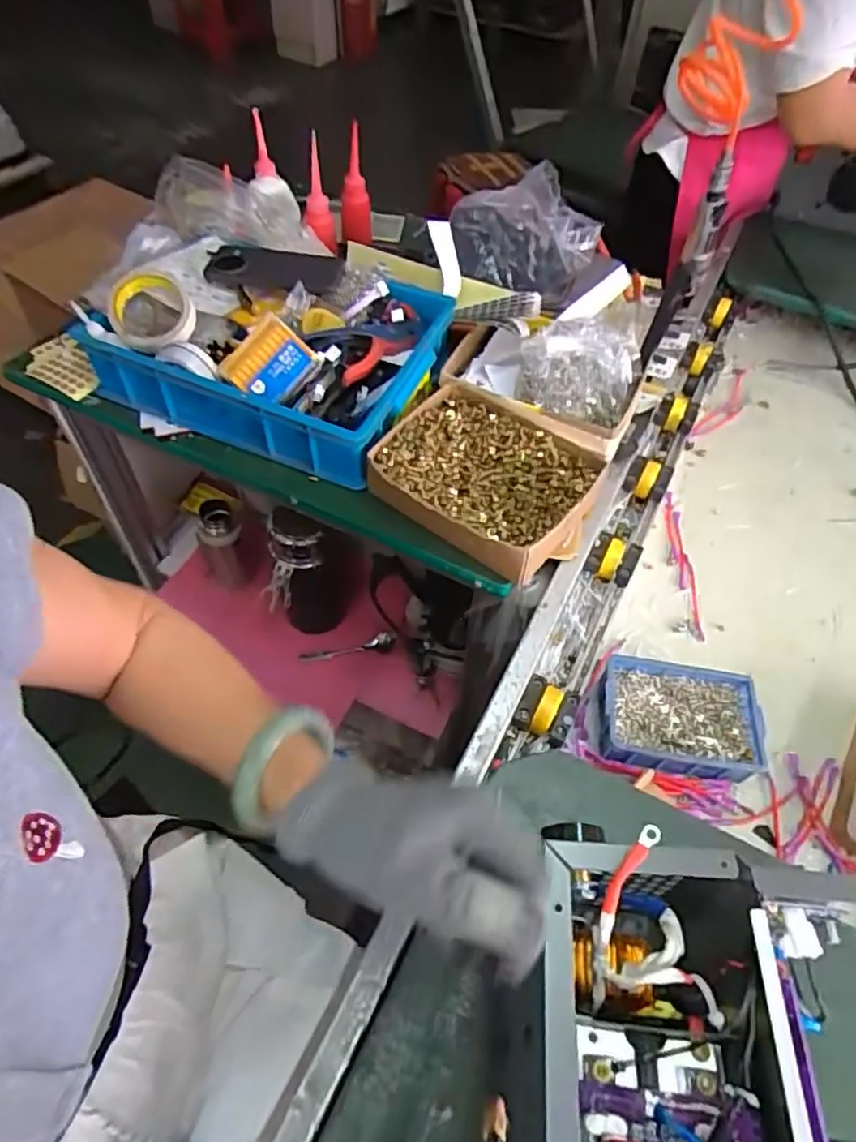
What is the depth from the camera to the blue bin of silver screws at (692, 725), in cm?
63.3
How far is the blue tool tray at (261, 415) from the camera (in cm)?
78.6
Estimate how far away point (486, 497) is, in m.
0.676
